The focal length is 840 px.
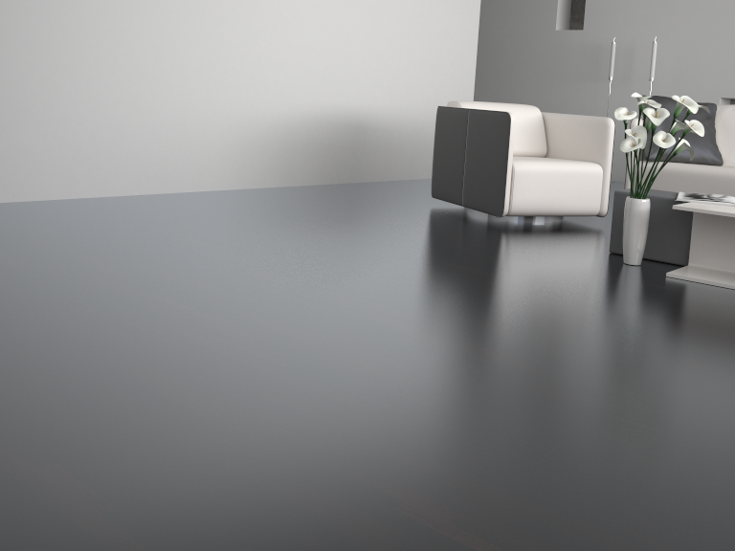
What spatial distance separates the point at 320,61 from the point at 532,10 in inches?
139

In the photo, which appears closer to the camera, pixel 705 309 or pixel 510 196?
pixel 705 309

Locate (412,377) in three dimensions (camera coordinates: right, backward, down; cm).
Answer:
(11, -223, 26)

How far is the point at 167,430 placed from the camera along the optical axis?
1.79m

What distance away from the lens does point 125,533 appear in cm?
140

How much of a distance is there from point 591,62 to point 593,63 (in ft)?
0.09

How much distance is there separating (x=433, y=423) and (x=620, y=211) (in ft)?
8.42

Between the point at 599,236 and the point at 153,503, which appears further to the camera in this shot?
the point at 599,236

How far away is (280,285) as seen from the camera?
10.2 ft

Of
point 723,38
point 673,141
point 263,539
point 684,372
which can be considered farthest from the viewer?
point 723,38

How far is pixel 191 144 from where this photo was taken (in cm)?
538

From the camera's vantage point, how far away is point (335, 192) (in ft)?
19.4

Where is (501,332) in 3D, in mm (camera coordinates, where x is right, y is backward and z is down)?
(420, -2698, 173)

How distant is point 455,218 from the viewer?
507 cm

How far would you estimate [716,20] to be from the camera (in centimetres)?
747

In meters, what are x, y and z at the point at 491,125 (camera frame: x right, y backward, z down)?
(0.73, -4.90, -0.88)

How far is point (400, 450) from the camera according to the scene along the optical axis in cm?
179

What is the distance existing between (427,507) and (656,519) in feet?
1.33

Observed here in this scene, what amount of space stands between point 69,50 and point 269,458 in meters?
3.65

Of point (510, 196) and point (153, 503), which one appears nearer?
point (153, 503)

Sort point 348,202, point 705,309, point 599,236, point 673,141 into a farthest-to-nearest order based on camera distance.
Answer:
point 348,202 > point 599,236 > point 673,141 > point 705,309

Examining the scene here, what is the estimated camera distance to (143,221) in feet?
13.9

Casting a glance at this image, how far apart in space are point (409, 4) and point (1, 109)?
139 inches
